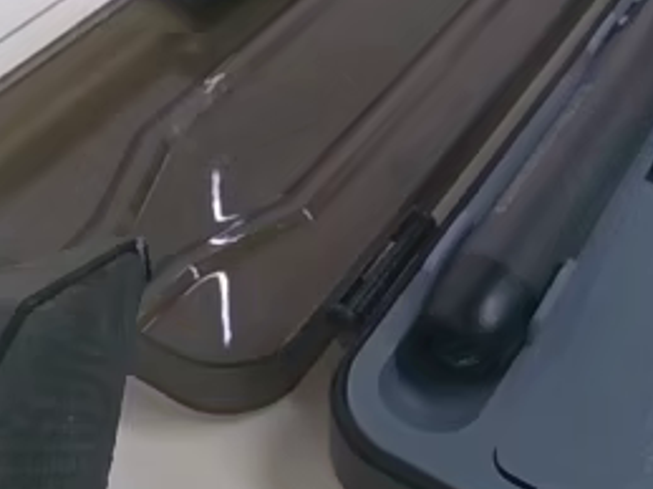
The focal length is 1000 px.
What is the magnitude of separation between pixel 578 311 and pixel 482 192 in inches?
1.12

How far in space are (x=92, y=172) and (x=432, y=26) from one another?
0.088 m

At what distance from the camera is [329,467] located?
0.536 feet

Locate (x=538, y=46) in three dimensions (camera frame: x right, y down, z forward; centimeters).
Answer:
(4.9, -4.6, 22.5)

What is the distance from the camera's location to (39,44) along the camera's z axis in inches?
9.20

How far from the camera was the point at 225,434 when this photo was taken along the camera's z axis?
0.167 metres

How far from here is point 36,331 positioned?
0.251 ft

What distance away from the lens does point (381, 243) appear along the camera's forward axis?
0.578 ft

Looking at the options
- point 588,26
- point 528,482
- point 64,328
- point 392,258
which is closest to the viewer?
point 64,328

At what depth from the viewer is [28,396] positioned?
0.074 meters

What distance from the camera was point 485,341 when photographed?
0.152 metres

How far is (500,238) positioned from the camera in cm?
16.2

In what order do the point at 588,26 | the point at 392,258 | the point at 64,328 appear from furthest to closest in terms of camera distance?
the point at 588,26, the point at 392,258, the point at 64,328

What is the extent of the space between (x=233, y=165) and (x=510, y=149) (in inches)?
2.14

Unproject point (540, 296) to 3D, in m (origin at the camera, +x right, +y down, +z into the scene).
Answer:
(0.035, 0.008, 0.159)

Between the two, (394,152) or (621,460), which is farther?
(394,152)

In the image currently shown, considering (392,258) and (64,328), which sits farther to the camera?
(392,258)

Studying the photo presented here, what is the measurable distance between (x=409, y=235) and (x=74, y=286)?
9.8 cm

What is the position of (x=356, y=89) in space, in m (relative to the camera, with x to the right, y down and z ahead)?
(0.007, -0.034, 0.215)

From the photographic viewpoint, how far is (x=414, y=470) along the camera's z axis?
0.145 m

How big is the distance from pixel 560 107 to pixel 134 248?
0.112 meters

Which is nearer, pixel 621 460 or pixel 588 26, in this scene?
pixel 621 460

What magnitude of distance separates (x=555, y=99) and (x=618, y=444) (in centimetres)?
7.5
